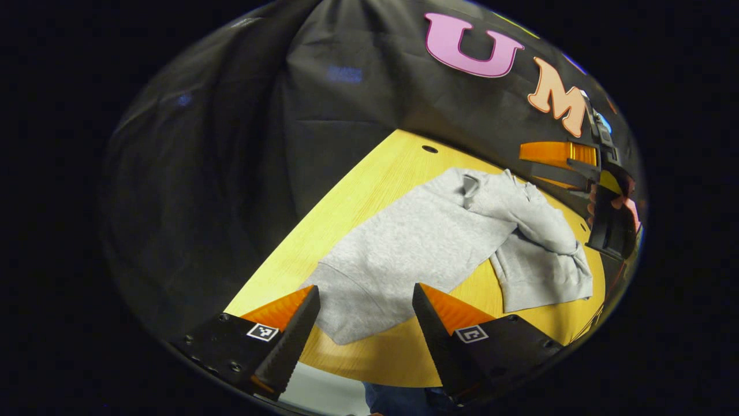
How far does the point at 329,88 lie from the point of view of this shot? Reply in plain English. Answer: The z-distance from the camera to the point at 329,88 is 0.463 m.
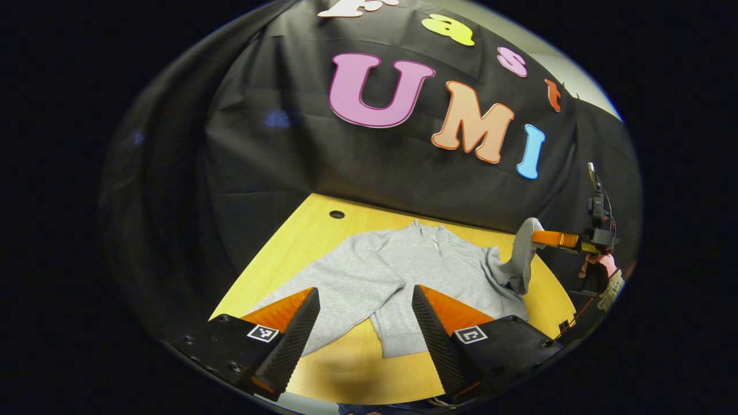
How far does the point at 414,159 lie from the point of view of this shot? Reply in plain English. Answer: The z-distance from the camera to the point at 414,159 is 0.609 m.
